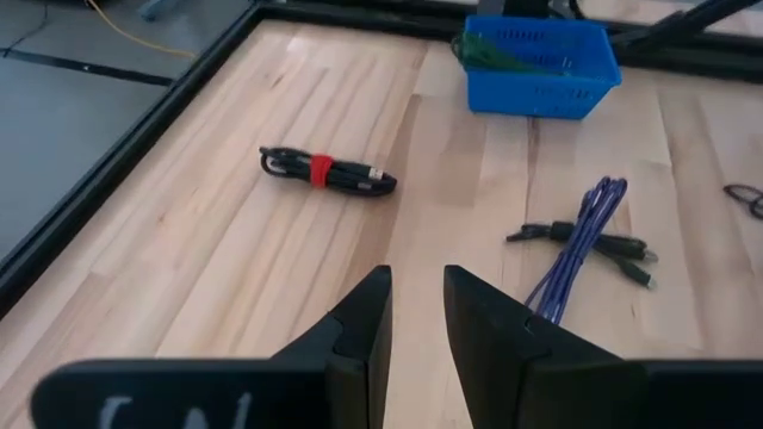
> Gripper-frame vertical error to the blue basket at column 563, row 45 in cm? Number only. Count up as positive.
9.2
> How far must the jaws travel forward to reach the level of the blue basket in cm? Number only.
39.4
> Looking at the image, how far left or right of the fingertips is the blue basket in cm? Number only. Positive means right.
19.7
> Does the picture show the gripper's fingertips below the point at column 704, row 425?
no
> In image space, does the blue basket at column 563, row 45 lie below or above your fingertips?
above
